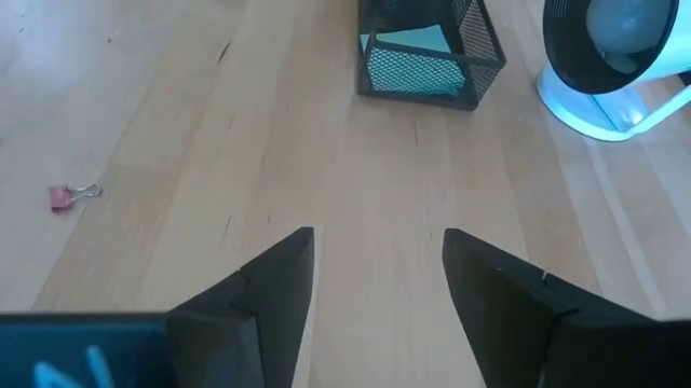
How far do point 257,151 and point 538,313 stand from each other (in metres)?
0.21

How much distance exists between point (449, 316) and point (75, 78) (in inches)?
11.92

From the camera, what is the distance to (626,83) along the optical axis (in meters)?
0.23

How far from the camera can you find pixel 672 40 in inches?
8.03

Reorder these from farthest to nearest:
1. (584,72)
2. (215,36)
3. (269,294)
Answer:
(215,36) → (584,72) → (269,294)

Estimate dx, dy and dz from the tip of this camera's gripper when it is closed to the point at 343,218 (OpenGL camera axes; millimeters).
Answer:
(-11, 2, -116)

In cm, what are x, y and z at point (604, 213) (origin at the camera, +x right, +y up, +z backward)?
(19.6, -1.6, -26.2)

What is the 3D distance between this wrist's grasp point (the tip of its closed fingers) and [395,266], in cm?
10.9

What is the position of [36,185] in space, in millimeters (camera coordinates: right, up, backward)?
(-181, 4, -204)

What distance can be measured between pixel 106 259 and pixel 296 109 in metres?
0.16

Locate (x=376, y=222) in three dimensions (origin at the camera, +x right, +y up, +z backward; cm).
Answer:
(2.0, -1.9, -22.8)

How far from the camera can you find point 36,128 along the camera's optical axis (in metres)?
0.22

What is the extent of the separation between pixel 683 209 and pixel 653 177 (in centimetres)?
3.2

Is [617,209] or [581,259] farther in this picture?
[617,209]

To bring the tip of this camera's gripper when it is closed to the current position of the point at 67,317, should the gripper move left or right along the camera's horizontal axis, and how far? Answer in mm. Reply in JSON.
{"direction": "left", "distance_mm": 38}

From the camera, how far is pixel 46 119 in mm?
229

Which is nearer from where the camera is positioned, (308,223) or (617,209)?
(308,223)

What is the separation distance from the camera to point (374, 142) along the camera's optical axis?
264 millimetres

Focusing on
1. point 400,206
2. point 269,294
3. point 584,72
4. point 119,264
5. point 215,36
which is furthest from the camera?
point 215,36

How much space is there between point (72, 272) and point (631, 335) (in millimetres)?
227

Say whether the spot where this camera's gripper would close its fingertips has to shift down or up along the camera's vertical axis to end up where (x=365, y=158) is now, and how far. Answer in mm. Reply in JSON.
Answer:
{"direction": "up", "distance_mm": 43}

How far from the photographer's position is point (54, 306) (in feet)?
0.57

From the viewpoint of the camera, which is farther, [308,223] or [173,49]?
[173,49]

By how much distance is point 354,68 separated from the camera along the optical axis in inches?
12.02

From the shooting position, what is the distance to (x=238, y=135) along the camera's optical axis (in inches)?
9.73

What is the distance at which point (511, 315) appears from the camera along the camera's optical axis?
71 millimetres

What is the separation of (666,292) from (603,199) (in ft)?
0.24
